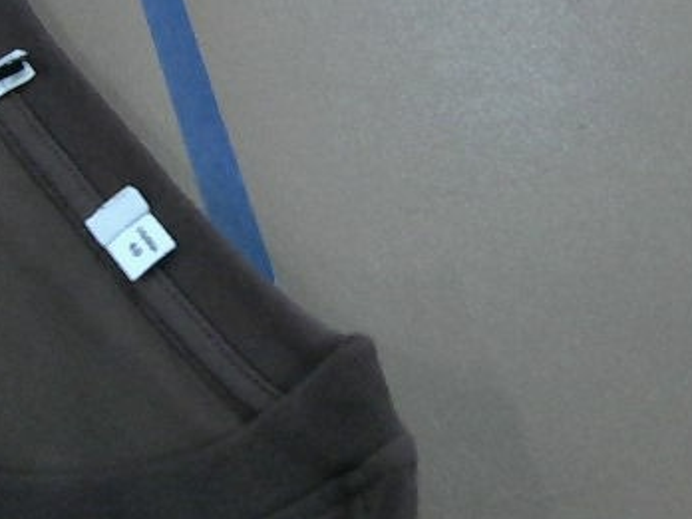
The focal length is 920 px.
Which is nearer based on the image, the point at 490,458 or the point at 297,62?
the point at 490,458

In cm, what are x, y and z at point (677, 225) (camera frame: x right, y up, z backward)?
(6.8, 0.7, -19.6)

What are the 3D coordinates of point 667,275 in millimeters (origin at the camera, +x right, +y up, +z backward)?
(65, -3, -192)

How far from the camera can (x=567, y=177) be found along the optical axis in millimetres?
201

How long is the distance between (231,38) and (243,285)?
0.208 feet

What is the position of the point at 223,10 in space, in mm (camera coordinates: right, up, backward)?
(-30, 61, -221)

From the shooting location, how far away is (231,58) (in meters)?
0.22

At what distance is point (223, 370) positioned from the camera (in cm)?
19.0

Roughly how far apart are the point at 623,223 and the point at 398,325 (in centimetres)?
5.2

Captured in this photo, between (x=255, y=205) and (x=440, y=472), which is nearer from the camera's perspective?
(x=440, y=472)

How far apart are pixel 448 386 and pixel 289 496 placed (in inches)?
1.48

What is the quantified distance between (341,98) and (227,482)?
0.09m

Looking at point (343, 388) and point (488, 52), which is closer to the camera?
point (343, 388)

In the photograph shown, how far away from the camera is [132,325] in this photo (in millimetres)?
195

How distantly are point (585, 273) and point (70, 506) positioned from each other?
0.11 m

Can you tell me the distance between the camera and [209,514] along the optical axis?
180 mm

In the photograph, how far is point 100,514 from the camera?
18.2 cm

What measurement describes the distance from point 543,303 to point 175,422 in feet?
0.26

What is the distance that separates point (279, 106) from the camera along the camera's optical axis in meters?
0.21

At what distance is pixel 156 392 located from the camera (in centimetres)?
19.0

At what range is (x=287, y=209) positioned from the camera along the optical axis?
203 mm
